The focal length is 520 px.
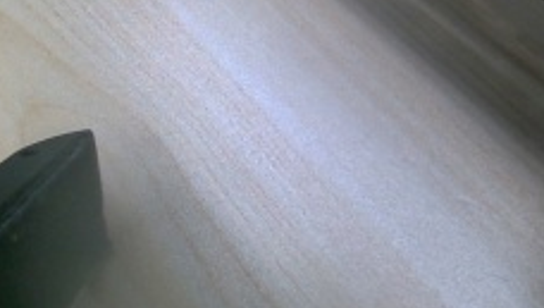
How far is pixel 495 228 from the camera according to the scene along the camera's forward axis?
0.095m

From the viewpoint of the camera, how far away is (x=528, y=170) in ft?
0.322

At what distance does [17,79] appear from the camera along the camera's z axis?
0.377 ft

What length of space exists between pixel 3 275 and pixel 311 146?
5.8cm

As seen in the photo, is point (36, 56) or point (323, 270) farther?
point (36, 56)

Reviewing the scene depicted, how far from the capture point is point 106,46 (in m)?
0.117

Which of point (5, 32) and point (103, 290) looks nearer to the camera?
point (103, 290)

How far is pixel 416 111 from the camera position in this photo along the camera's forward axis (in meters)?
0.105

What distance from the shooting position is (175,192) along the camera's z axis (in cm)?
10.2

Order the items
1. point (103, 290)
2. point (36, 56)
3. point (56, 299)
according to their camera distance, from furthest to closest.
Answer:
point (36, 56)
point (103, 290)
point (56, 299)

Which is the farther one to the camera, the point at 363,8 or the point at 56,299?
the point at 363,8

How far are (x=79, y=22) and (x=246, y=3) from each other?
38 mm

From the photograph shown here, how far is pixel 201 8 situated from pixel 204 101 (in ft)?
0.080

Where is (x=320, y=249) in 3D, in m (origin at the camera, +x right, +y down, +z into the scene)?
(0.009, 0.017, 0.096)

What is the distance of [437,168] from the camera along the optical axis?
10.0 cm

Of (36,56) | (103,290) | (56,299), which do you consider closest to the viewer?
(56,299)

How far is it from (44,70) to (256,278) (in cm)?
6.5

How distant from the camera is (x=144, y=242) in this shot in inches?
3.90

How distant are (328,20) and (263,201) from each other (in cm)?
4.4

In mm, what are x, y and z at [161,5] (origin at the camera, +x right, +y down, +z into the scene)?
(-25, -34, 120)

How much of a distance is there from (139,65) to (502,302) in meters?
0.086

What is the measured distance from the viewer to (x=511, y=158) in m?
0.099

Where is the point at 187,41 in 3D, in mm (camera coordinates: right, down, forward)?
(-19, -25, 115)
